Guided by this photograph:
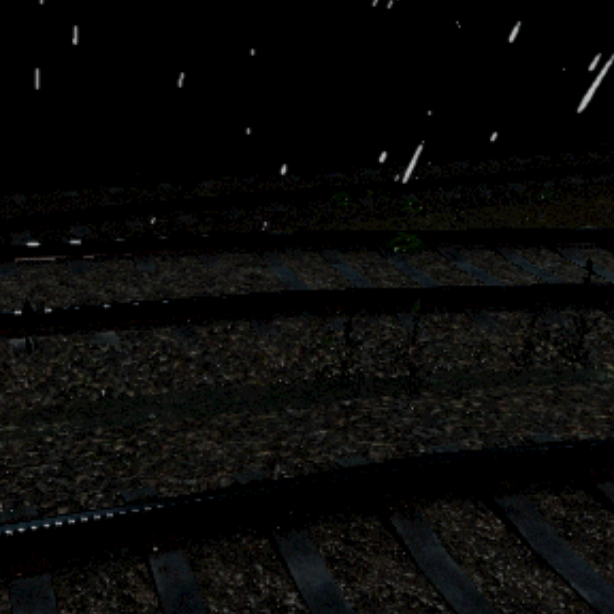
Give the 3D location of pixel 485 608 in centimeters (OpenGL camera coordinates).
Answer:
(82, -146, -339)

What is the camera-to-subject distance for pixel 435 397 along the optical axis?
569 centimetres

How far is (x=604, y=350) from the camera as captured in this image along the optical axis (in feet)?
22.7

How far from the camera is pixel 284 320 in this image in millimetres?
6548

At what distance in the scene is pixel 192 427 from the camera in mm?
4777

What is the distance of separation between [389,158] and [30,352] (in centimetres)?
1133

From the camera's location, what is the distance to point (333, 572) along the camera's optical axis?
11.4 ft

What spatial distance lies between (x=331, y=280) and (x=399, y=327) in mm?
1369

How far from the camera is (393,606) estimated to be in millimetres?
3335

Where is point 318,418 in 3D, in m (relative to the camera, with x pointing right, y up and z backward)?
(0.05, -0.84, -5.08)

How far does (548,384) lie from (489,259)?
3.25 m

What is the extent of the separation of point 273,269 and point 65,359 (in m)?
3.21

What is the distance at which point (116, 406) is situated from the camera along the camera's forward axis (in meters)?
5.01

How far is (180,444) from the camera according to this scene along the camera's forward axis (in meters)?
4.48

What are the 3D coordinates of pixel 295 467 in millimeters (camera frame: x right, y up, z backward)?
(-95, -1022, -4285)

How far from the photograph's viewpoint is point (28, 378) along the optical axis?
5070mm
